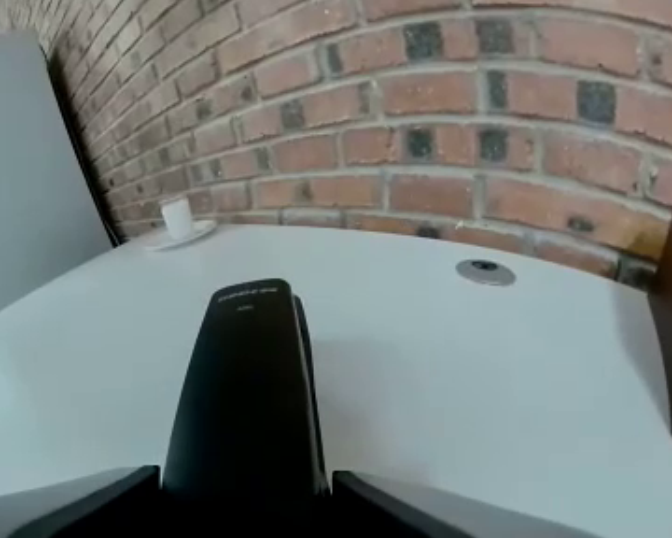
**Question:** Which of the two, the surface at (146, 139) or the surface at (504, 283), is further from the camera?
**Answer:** surface at (146, 139)

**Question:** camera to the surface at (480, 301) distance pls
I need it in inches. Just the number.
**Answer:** 9.7

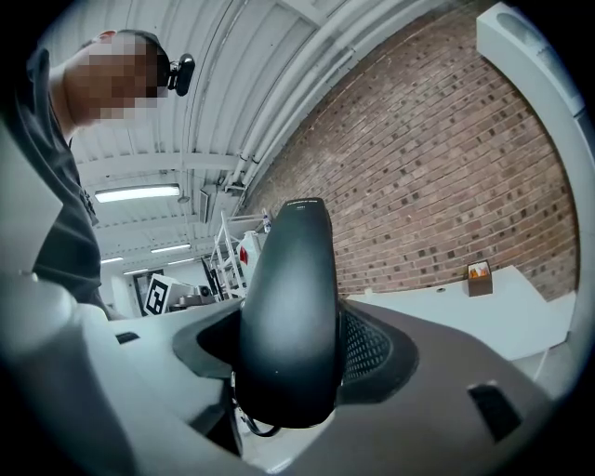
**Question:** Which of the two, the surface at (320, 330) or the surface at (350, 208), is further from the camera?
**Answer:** surface at (350, 208)

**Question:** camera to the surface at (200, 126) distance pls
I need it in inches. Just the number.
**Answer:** 49.1

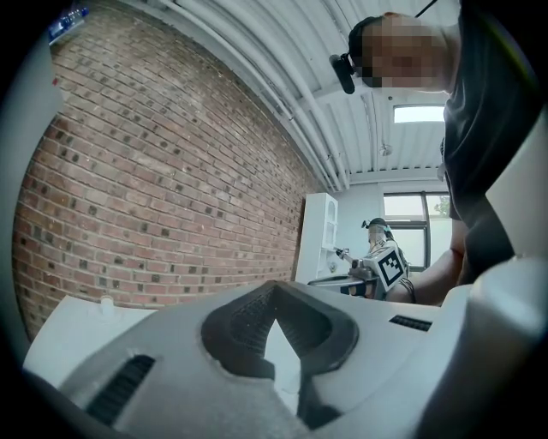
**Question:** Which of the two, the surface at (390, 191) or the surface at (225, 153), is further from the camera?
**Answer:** surface at (390, 191)

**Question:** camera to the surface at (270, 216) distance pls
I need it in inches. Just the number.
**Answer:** 46.0

